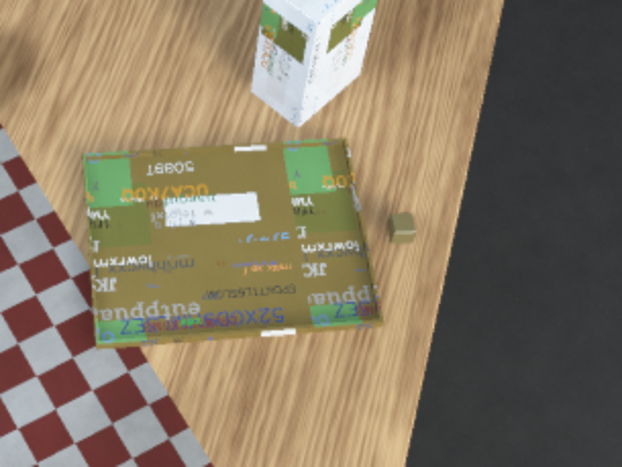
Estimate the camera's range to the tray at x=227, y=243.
approximately 1.30 m
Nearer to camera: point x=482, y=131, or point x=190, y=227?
point x=190, y=227
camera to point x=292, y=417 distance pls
approximately 1.23 m
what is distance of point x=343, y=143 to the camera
approximately 1.37 m
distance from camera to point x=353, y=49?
approximately 1.37 m
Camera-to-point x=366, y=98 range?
approximately 1.41 m
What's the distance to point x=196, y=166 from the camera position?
approximately 1.34 m
